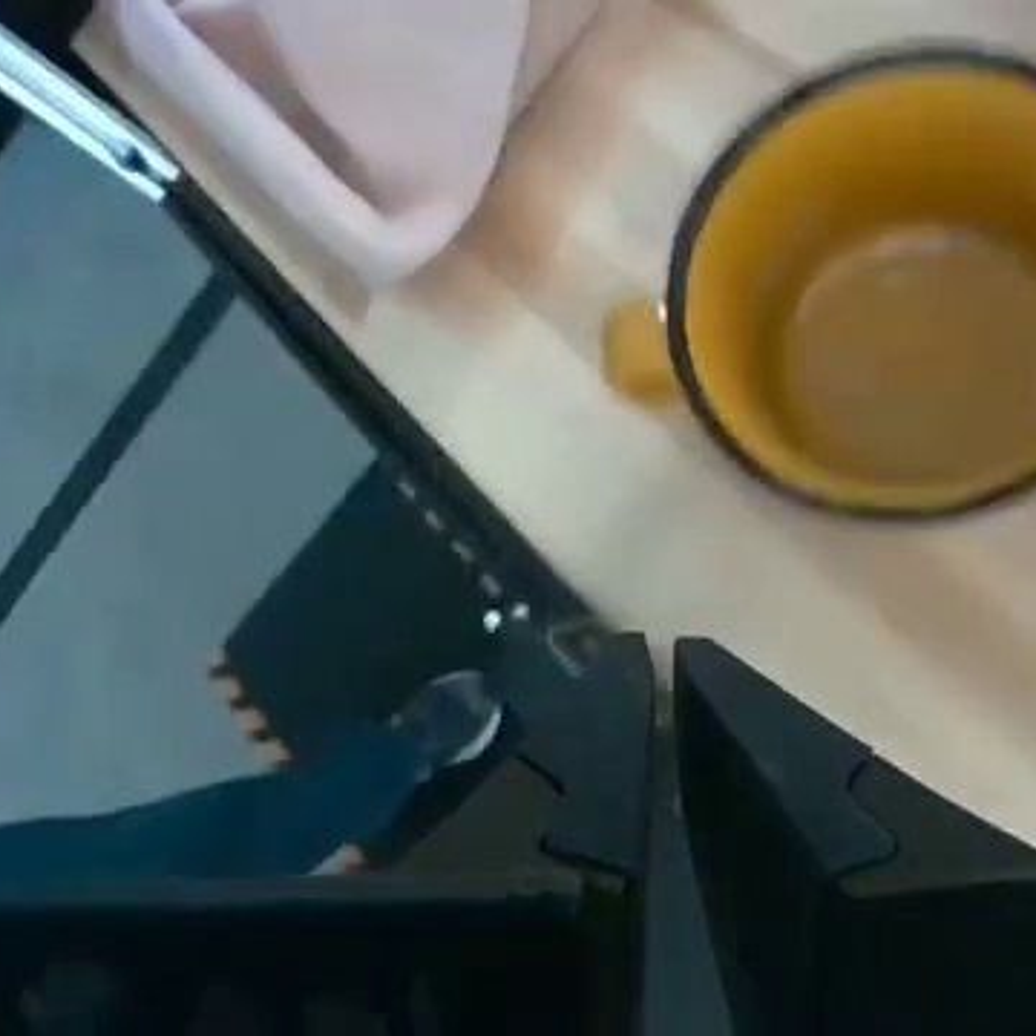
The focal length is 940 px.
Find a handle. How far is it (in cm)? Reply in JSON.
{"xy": [640, 372], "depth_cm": 25.5}
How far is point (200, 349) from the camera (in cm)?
136.8
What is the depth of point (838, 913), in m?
0.06
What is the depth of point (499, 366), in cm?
35.3
